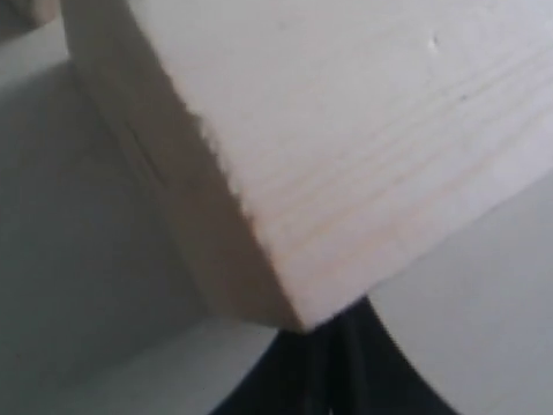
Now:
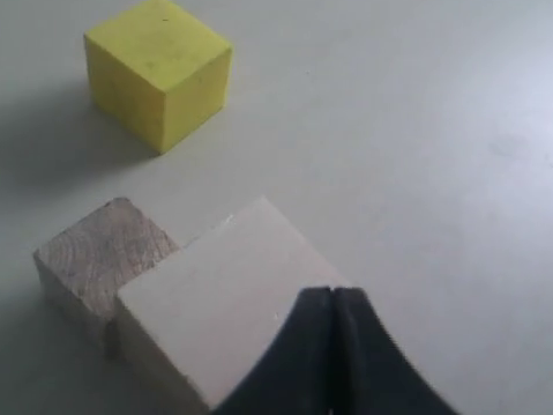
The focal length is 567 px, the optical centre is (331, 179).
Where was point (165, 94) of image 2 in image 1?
out of view
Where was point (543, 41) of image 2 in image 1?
out of view
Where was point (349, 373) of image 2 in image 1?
on the gripper
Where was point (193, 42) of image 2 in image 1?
out of view
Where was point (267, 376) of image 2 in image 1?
on the gripper
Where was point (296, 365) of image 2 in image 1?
on the gripper
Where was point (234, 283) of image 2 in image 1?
out of view
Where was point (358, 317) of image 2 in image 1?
on the gripper
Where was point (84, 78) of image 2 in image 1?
out of view
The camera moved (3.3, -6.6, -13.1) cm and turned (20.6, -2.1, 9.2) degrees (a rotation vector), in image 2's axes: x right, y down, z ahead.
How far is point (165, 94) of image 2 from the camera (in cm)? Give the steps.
Match in image 1: out of view, so can't triangulate
Estimated depth ≈ 30.9 cm
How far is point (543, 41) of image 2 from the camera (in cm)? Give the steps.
Match in image 1: out of view, so can't triangulate
Estimated depth ≈ 54.1 cm
